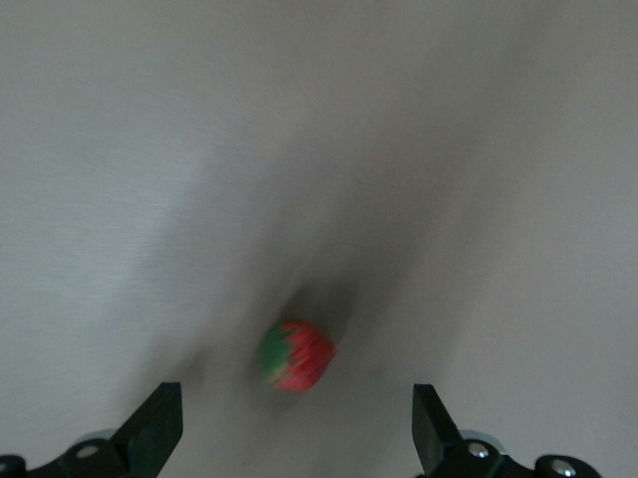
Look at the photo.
Please report the distance between the lens and the spot at (570, 257).
238 mm
Depth reading at the spot at (525, 35)?
231 mm
what depth is the spot at (501, 206) at
226 mm
Need depth of the spot at (253, 60) from the camera.
192 mm
farther from camera: the spot at (424, 446) than the spot at (171, 83)? Return a boolean.
false
So how far is the spot at (65, 138) from the spot at (253, 60)?
93 mm
Depth reading at the spot at (65, 138)?
171 mm
